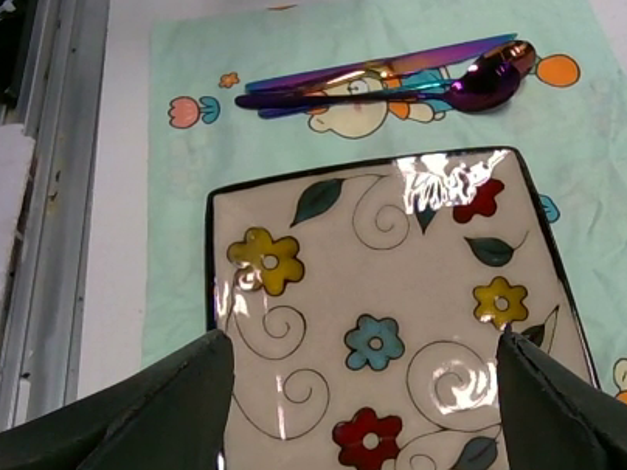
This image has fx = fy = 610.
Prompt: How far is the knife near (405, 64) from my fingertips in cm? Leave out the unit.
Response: 37.2

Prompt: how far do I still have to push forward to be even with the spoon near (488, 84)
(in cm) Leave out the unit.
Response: 30.1

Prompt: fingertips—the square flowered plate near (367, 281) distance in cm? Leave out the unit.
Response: 22.9

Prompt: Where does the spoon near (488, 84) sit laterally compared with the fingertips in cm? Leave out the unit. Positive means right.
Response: 7.4

